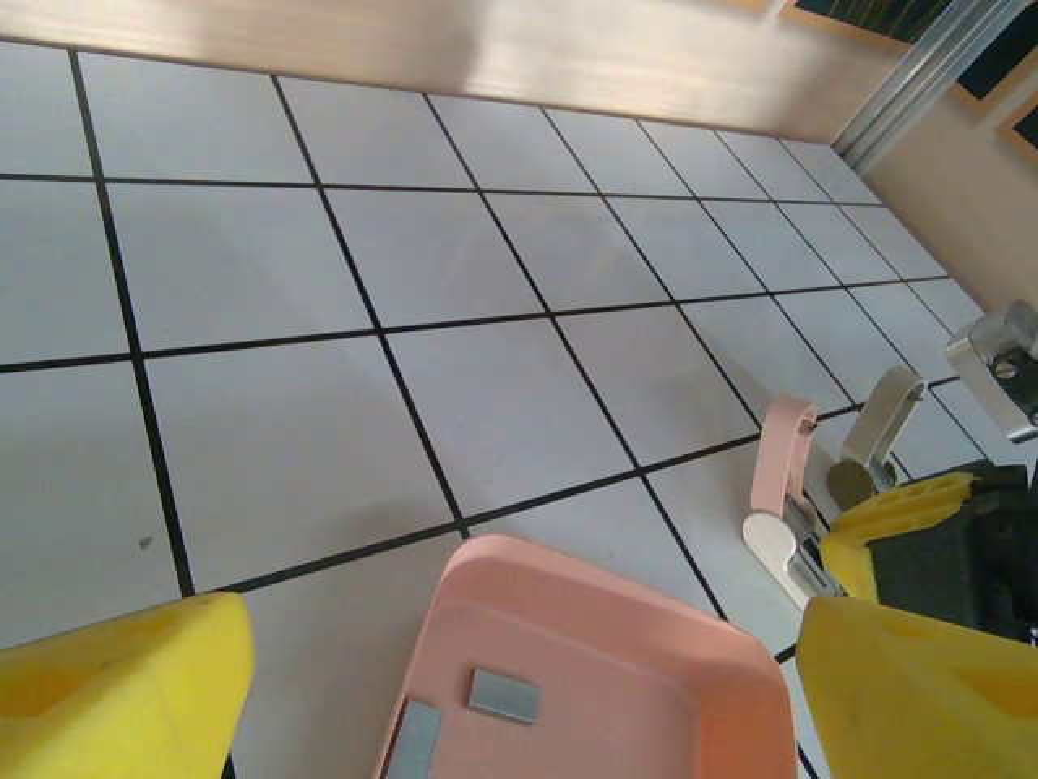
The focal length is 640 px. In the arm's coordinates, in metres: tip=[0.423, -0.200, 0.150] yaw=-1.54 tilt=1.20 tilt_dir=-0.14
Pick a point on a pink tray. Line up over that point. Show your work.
Pink tray: at (714, 664)
Where the gripper would land: below the picture
Offset right in the picture ≈ 0.125 m
Offset up in the picture ≈ 0.041 m
Picture right, in the arm's axes = (cos(yaw), sin(yaw)) = (cos(-1.54), sin(-1.54)) = (0.031, -1.000)
Picture up, in the arm's axes = (-sin(yaw), cos(yaw)) = (1.000, 0.031)
Move = offset right · picture right + offset up · picture up = 0.125 · (0.031, -1.000) + 0.041 · (1.000, 0.031) = (0.045, -0.124) m
New position = tip + move = (0.423, -0.200) + (0.045, -0.124) = (0.468, -0.324) m
Distance to move = √(0.045² + (-0.124)²) = 0.132 m
Lined up to begin with (within 0.02 m)? 0.132 ≥ 0.02, so no
